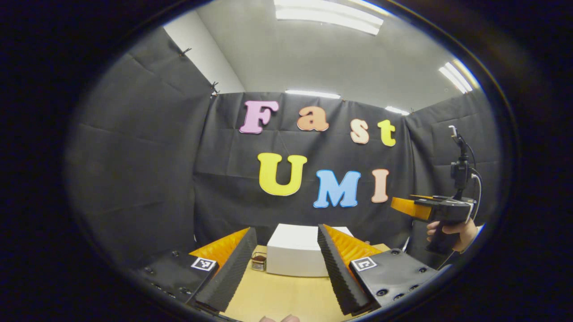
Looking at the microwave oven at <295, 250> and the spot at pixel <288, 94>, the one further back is the spot at pixel <288, 94>.
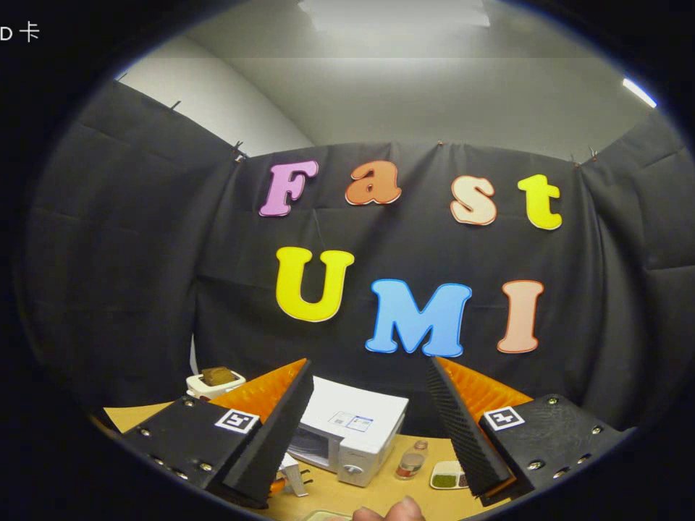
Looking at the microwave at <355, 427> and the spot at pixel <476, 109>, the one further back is the spot at pixel <476, 109>.
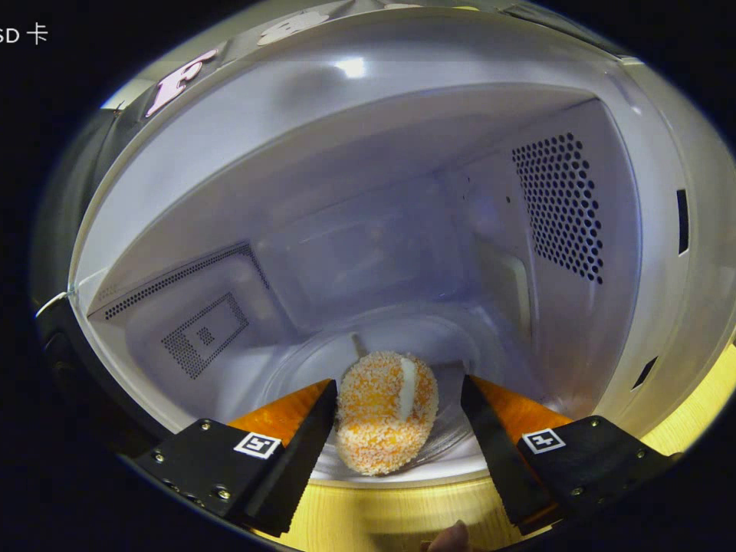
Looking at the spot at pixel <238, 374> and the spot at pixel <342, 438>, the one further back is the spot at pixel <238, 374>.
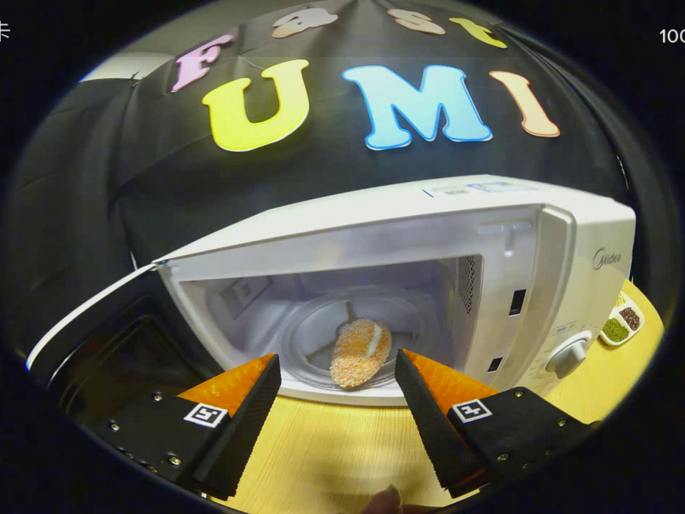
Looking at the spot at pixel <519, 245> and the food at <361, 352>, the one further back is the food at <361, 352>.
